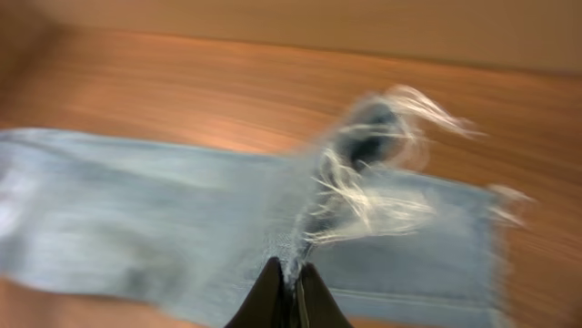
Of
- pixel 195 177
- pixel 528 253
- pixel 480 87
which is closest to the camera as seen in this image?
pixel 528 253

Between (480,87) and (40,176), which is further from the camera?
(40,176)

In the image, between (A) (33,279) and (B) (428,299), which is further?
(A) (33,279)

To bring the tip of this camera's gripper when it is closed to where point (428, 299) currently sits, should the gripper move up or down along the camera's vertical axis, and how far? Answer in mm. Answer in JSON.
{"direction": "down", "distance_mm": 82}

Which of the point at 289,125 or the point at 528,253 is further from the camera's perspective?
the point at 289,125

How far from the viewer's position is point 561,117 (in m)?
0.274

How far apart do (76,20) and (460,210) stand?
845mm

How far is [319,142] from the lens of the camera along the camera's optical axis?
33.7 centimetres

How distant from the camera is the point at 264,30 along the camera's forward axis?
0.420 meters

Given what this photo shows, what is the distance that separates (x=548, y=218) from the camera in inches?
9.76

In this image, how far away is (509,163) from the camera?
0.274 m

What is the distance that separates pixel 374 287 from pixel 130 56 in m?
0.585

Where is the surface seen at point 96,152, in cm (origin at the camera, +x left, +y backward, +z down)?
(31.9, -48.8, -1.7)

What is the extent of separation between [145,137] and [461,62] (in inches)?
17.55

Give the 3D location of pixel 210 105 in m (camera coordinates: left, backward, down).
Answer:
(0.116, -0.440, -0.086)

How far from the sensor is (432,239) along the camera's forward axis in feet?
0.837

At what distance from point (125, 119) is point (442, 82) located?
0.480 meters

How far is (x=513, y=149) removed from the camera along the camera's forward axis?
0.277m

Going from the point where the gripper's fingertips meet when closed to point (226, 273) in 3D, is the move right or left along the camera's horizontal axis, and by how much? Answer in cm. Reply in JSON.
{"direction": "left", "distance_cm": 6.8}

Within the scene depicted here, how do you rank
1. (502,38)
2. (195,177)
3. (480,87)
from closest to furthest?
(502,38)
(480,87)
(195,177)

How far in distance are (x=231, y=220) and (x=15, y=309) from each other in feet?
1.140

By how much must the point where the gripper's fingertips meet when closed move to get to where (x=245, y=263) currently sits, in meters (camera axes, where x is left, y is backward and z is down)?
(0.047, -0.229, 0.076)

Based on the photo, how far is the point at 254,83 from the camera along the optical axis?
427 mm

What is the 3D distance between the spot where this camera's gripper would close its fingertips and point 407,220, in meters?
0.197

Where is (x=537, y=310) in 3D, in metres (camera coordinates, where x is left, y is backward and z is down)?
(-0.194, -0.228, 0.114)

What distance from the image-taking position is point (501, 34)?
0.902 feet

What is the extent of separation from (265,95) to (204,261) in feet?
0.749
